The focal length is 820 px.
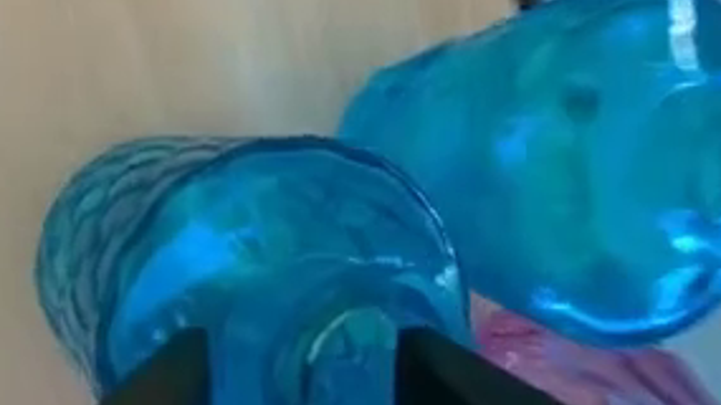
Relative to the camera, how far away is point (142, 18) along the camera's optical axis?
19.4 centimetres

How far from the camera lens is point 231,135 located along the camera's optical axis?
0.207 m

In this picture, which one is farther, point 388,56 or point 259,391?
point 388,56

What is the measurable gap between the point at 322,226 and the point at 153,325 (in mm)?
26

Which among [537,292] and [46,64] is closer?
[537,292]

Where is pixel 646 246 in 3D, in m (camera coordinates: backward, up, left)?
(-0.144, -0.008, -0.046)

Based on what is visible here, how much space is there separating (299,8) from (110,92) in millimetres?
54

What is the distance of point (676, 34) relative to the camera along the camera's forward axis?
14.7cm

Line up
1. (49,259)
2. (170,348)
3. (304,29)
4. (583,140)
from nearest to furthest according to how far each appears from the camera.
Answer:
(170,348) < (583,140) < (49,259) < (304,29)

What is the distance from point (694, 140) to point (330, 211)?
6.5 centimetres

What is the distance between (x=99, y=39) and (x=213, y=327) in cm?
10.9

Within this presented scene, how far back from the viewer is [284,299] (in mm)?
105

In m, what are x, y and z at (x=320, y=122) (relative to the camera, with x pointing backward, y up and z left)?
(-0.218, 0.021, 0.011)

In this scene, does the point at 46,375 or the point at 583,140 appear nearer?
the point at 583,140

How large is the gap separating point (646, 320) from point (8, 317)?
13.5cm

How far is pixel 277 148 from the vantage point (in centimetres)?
11.8

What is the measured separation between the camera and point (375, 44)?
0.734 ft

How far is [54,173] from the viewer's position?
7.32 inches

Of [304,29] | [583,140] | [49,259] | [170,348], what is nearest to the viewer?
[170,348]

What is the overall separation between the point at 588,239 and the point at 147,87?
0.107 m

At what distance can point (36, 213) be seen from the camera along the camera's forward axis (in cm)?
18.5

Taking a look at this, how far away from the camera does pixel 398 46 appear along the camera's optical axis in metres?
0.227

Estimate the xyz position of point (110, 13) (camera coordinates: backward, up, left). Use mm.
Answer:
(-190, 45, 59)
